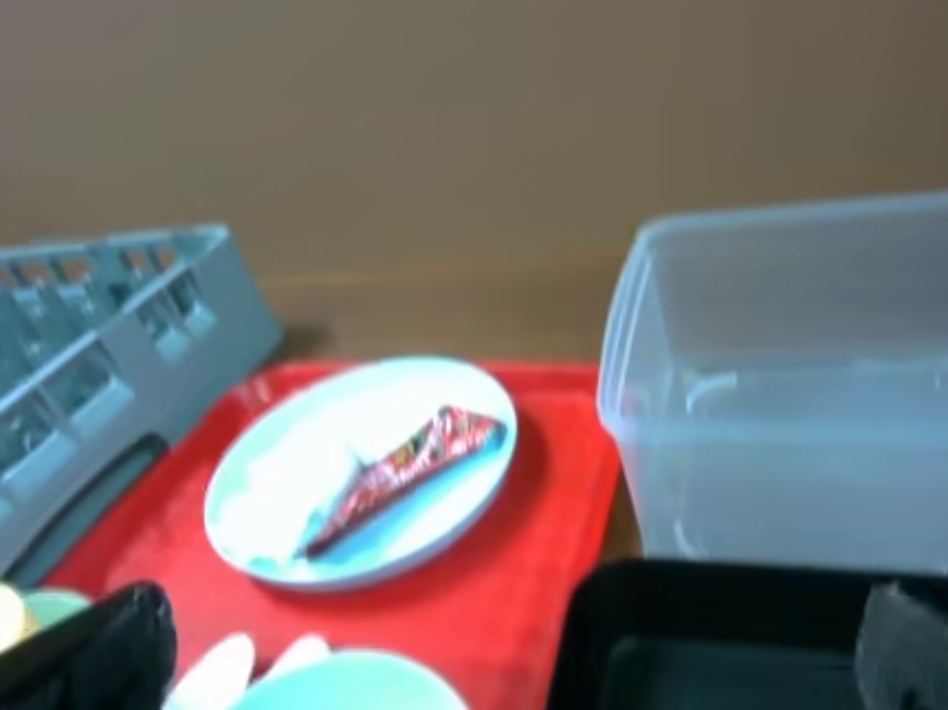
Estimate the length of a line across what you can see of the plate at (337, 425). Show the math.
Actual size ≈ 18.3 cm
Edges: (212, 542), (514, 408)
Size in pixels = √((514 − 212)² + (542 − 408)²) = 330 px
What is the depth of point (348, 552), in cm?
37.2
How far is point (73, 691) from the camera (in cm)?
7.4
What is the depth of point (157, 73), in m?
0.642
